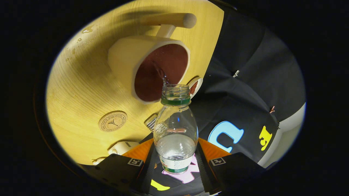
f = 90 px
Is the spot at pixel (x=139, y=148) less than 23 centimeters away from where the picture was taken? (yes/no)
Yes.
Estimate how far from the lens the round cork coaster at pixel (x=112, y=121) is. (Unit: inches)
8.9 inches.
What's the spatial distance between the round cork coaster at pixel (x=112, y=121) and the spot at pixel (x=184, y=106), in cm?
26.0 centimeters.
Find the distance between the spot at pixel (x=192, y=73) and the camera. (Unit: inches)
19.5 inches.
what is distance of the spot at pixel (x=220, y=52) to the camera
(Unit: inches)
27.5 inches.
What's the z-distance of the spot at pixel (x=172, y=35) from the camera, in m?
0.170 meters.
